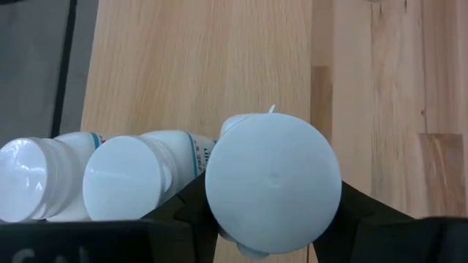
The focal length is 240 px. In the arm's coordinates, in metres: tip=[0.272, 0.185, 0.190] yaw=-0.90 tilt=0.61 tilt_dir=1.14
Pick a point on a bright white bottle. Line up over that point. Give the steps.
Bright white bottle: at (273, 182)
Where the gripper would land: (258, 175)
Error right in the image: about 0.013 m
Error up in the image: about -0.003 m
Image right, in the arm's axes = (cos(yaw), sin(yaw)) = (cos(-0.90), sin(-0.90)) = (0.622, -0.783)
Image up, in the arm's axes = (-sin(yaw), cos(yaw)) = (0.783, 0.622)
Move = error right * image right + error up * image up = 0.013 * (0.622, -0.783) + (-0.003) * (0.783, 0.622) = (0.006, -0.012) m
Goal = tip + move = (0.272, 0.185) + (0.006, -0.012) = (0.278, 0.173) m
Distance to move = sqrt(0.006^2 + (-0.012)^2) = 0.013 m
Lined up before the move (within 0.02 m)? 0.013 < 0.02, so yes
